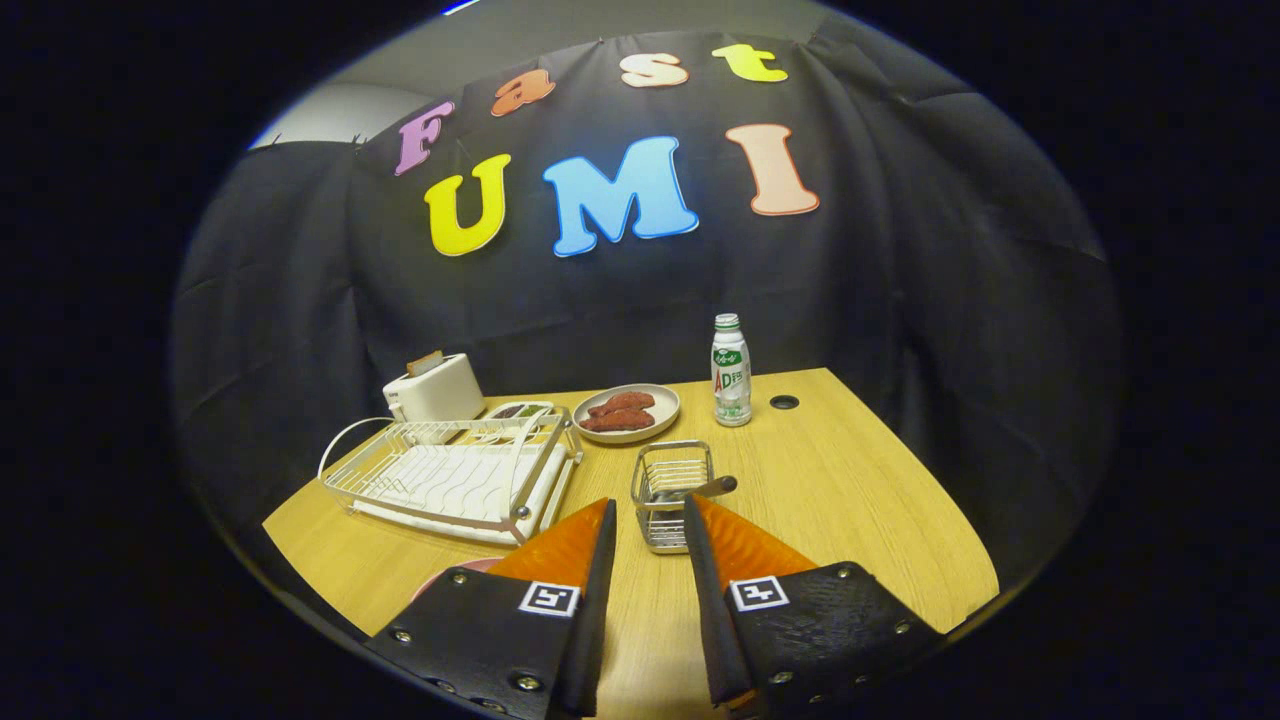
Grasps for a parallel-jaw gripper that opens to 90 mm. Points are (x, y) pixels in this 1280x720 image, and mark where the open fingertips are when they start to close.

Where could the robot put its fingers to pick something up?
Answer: [[702, 495], [738, 513]]

